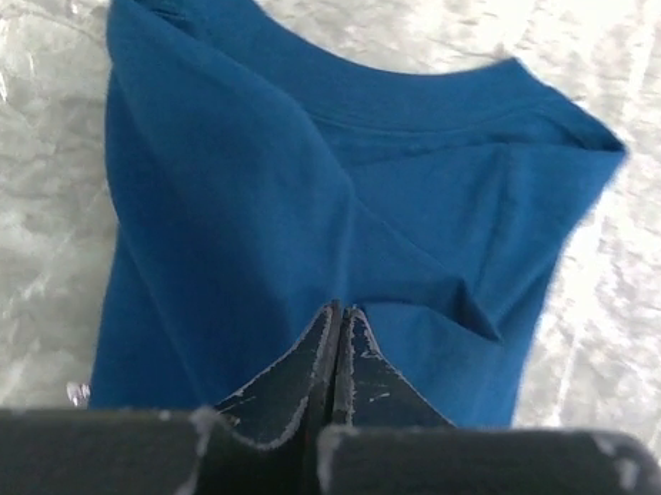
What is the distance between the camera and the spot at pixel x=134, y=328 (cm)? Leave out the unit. 17.8
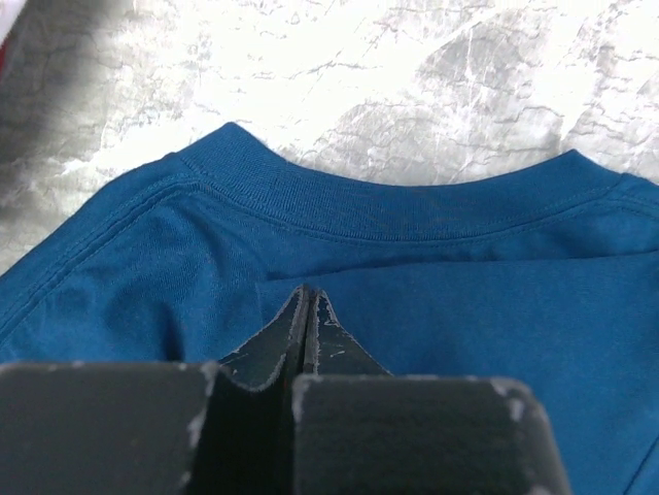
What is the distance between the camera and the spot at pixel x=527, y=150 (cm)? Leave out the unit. 17.0
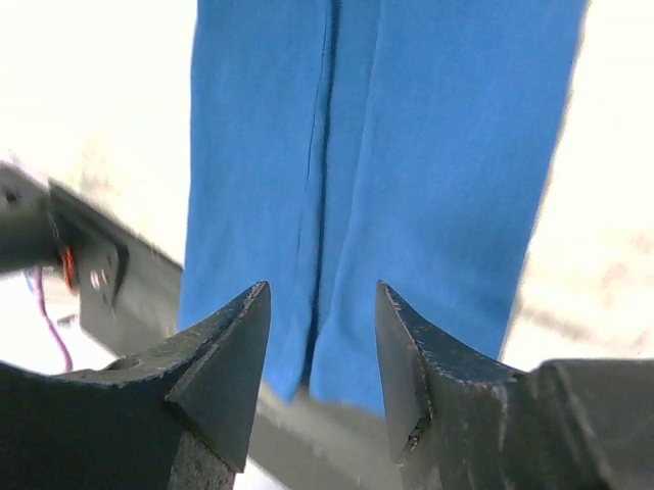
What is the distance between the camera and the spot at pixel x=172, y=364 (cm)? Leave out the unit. 7.5
